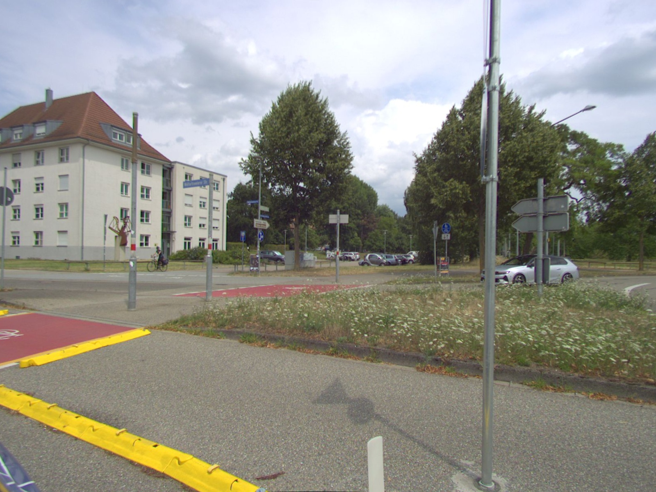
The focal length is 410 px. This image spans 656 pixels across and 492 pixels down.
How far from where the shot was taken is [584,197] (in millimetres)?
39076

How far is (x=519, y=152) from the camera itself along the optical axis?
69.0ft

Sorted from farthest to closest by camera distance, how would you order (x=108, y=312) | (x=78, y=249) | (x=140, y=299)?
1. (x=78, y=249)
2. (x=140, y=299)
3. (x=108, y=312)

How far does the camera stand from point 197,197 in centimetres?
5461

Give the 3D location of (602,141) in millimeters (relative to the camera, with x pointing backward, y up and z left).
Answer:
(-37858, 9244, -24928)

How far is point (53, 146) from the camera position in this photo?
4042 cm

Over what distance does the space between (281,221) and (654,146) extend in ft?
103

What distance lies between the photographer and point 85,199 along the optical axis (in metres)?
39.4

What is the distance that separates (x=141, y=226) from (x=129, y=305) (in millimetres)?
40442

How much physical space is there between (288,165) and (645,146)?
30.5m

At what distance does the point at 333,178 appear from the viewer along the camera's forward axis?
83.5 ft

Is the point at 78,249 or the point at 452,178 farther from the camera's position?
the point at 78,249

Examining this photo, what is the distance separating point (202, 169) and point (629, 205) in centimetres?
4739

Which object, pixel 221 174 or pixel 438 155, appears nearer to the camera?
pixel 438 155

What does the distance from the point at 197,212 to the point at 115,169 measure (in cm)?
1337

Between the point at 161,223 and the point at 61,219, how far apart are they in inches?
429

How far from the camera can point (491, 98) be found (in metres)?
2.21

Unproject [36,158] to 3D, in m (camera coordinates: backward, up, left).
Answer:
(-41.62, 8.83, 30.33)

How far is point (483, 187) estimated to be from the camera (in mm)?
24869

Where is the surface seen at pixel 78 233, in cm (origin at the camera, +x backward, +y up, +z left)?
(-3887, 118, 2419)

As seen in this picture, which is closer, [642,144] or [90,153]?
[642,144]

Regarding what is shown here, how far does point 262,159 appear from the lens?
85.4ft

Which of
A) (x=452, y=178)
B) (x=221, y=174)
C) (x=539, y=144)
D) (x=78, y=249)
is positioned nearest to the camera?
(x=539, y=144)
